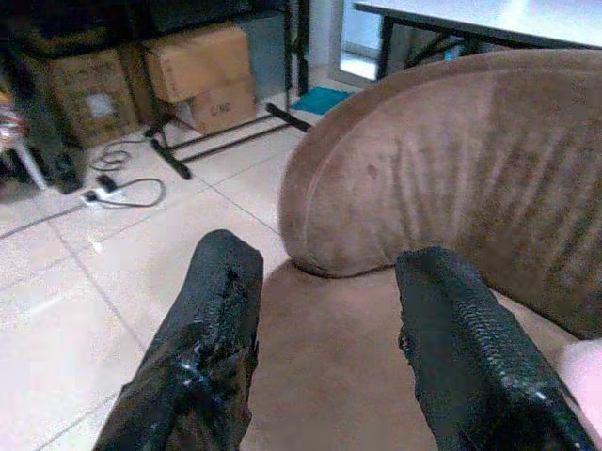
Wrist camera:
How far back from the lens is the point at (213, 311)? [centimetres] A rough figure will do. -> 7cm.
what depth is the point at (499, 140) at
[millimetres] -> 599mm.
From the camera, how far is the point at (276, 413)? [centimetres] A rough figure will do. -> 51cm.
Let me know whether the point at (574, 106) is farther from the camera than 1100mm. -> No.
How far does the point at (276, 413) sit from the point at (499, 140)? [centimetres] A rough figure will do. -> 52cm.
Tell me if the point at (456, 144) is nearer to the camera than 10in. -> No.
